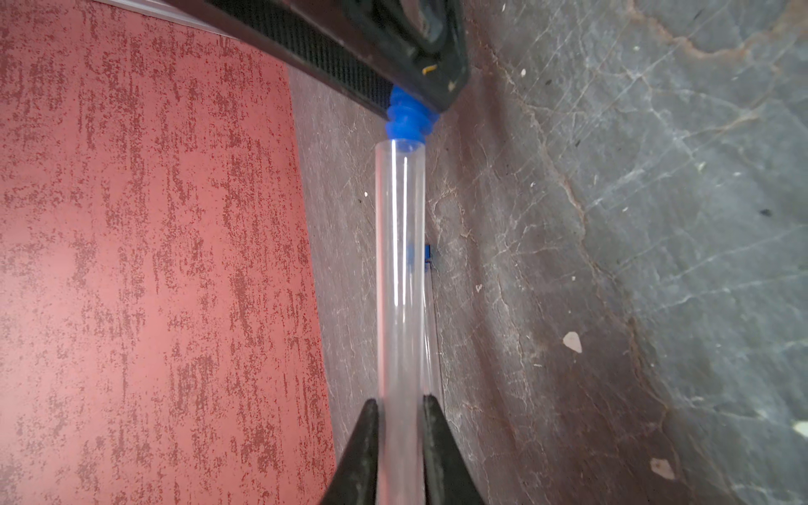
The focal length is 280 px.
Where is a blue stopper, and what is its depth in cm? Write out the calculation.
Location: (413, 120)
Edges: (387, 109), (430, 132)
Span in pixels = √((430 − 387)² + (132 − 109)²) = 49 px
Actual span ≈ 1.5 cm
Depth = focal length × actual span ÷ span in pixels = 280 × 1.5 ÷ 49 = 8.6 cm
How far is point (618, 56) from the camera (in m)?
0.111
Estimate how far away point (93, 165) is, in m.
0.453
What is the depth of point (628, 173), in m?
0.110
